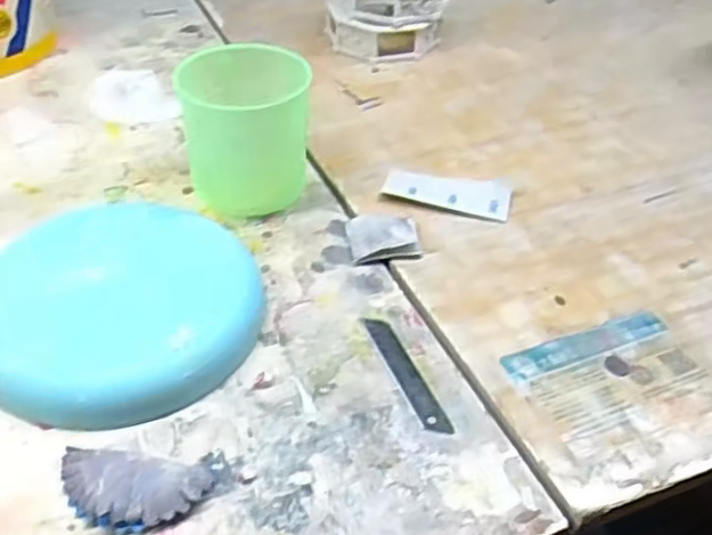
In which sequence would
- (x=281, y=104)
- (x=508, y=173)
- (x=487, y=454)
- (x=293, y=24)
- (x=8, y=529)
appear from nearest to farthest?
(x=8, y=529) < (x=487, y=454) < (x=281, y=104) < (x=508, y=173) < (x=293, y=24)

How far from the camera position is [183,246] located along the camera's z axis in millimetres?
486

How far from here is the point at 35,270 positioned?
468mm

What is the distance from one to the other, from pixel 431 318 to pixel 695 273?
0.198m

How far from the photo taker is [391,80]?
0.728 meters

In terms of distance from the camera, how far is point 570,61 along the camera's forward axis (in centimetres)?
78.7

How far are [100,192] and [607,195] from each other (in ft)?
1.318

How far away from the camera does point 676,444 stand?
424mm

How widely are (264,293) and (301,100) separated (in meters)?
0.146

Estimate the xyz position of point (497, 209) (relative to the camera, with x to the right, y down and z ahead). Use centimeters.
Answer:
(10.9, -4.5, 58.1)

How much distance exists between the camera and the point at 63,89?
27.55 inches

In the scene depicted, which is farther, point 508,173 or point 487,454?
point 508,173

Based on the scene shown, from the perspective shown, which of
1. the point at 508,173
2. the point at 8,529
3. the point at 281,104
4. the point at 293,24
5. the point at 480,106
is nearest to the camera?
the point at 8,529

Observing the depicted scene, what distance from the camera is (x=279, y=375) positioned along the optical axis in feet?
1.471

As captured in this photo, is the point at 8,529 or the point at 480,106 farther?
the point at 480,106

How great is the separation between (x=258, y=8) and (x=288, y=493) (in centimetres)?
62.6

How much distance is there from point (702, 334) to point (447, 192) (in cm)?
21.0

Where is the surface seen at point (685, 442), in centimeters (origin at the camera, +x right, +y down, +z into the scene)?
(18.4, 9.8, 42.6)

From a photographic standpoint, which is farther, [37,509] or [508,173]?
[508,173]

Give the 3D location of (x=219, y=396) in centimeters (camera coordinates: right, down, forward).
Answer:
(-8.1, 7.6, 43.5)

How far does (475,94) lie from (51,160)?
1.297 ft

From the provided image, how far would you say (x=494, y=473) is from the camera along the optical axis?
405mm

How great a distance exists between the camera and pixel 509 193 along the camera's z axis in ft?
1.935
